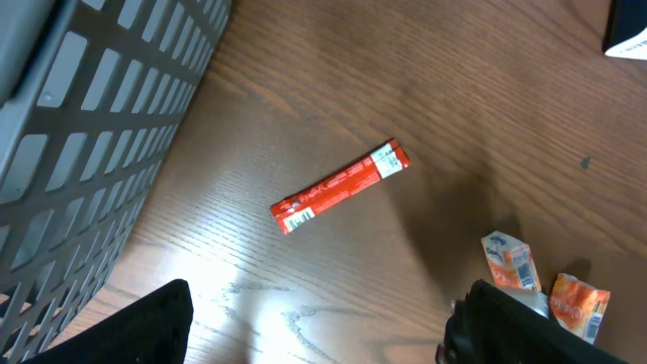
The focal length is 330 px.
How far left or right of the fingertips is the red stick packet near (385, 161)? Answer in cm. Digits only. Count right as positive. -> +6.5
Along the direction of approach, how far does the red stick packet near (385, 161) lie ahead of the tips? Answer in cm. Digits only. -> 26.1
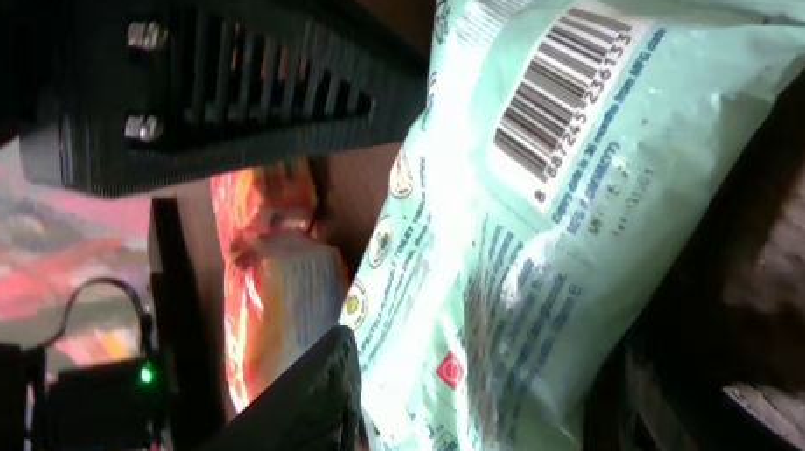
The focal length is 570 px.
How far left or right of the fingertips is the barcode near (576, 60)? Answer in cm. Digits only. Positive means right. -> +1.4
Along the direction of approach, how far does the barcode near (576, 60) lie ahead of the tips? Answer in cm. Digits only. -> 1.0
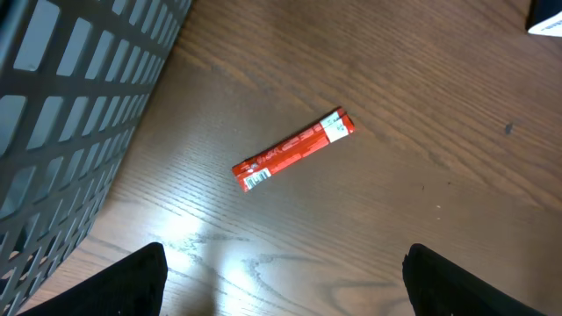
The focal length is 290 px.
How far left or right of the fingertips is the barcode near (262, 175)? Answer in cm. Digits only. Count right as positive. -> -2.6
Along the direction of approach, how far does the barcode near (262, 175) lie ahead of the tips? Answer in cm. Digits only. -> 24.0
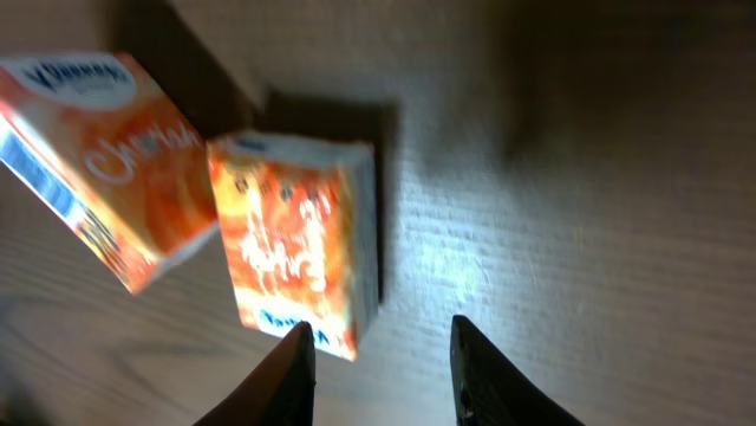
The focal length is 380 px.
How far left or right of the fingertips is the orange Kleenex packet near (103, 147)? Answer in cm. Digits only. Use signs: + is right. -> -8.2
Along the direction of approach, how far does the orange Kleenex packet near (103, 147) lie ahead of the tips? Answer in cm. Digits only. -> 4.0
